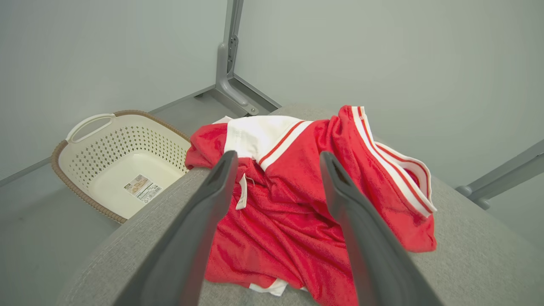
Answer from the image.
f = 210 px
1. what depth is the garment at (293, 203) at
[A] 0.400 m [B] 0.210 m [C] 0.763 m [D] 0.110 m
B
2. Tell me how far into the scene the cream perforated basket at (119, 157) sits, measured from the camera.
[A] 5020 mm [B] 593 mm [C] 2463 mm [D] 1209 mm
B
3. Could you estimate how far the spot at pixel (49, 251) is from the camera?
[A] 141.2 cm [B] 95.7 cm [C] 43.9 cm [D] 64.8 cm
C
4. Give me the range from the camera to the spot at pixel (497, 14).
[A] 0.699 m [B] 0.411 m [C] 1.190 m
B
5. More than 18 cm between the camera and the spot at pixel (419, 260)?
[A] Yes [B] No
A
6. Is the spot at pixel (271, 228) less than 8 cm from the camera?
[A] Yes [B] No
B
